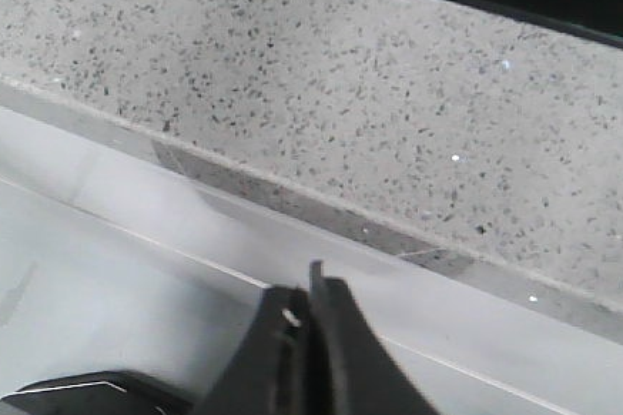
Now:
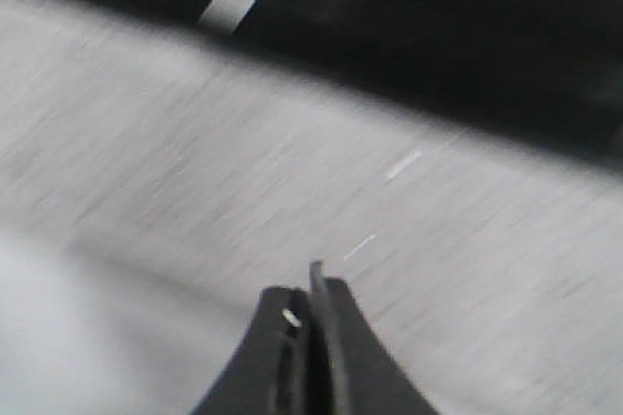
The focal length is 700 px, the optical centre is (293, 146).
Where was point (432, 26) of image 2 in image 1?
out of view
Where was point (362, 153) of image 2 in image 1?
[444, 64]
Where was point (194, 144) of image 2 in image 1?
[261, 59]
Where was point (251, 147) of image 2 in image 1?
[322, 60]
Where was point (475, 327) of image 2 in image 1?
[568, 257]
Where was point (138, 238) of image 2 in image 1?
[208, 163]
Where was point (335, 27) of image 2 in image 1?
out of view
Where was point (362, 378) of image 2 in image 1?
on the gripper
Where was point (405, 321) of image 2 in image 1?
[491, 250]
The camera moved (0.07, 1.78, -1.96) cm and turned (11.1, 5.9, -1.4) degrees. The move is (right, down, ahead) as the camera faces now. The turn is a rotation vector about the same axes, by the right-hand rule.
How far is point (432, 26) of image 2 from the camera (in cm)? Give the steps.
In image 1: out of view, so can't triangulate
Depth: about 29.8 cm
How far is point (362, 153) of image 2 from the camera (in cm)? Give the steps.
In image 1: (444, 64)
Lens distortion: small
Without the rotation = (444, 64) rotated by (-11.1, -5.9, 1.4) degrees = (370, 203)
Parallax in y = 203 - 153 = 50 px
Pixels from centre = 203 - 146 = 57 px
Depth = (focal length * move down - pixels from centre * move ahead) / parallax = (700 * 1.78 - 57 * (-1.96)) / 50 = (1246 - (-111.72)) / 50 = 1357.72 / 50 = 27.2 cm
